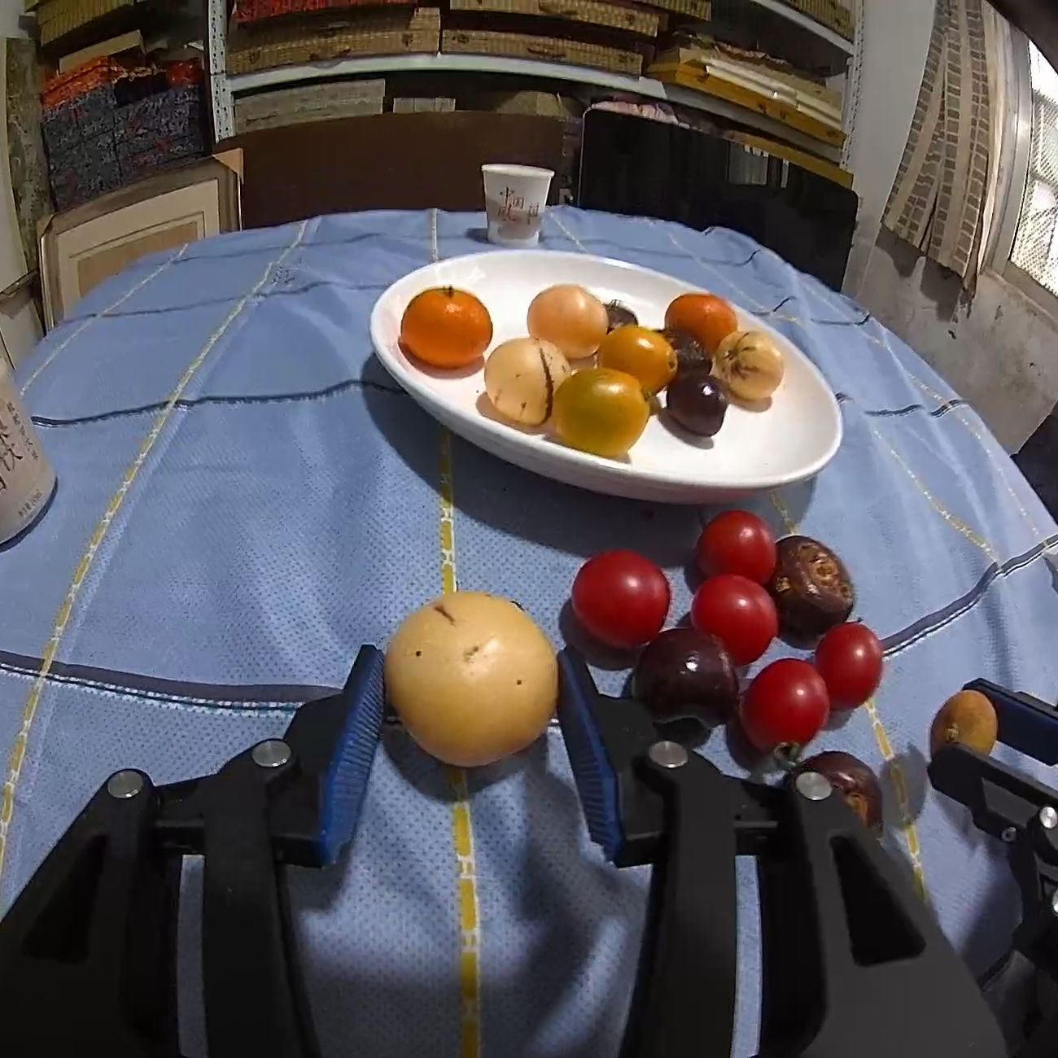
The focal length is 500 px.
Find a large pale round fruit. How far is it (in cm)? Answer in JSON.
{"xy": [468, 662], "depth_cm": 10.6}
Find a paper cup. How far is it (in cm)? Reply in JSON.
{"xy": [513, 189], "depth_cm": 40.0}
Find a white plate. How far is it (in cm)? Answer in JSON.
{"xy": [784, 442], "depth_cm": 21.9}
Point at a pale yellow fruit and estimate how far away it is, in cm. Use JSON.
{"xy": [526, 369], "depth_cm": 19.7}
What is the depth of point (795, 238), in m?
1.113
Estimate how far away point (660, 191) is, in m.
2.281
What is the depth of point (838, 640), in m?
0.132
